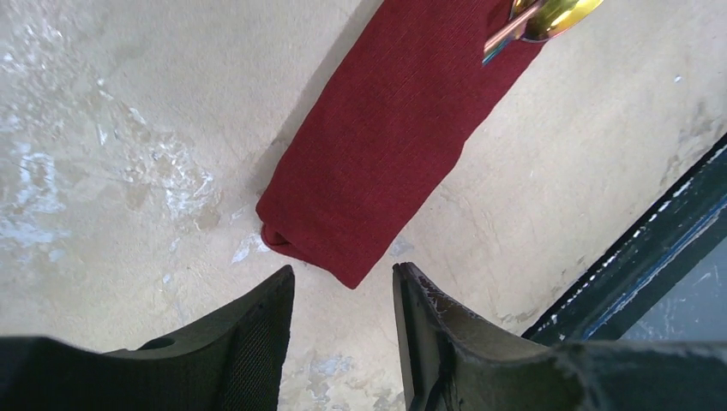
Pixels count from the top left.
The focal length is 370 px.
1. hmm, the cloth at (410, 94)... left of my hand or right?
Right, judging by the image.
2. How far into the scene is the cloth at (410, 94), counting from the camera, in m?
I'd say 0.190 metres.
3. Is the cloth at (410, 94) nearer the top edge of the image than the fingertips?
Yes.
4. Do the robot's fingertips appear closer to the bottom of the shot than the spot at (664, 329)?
No.
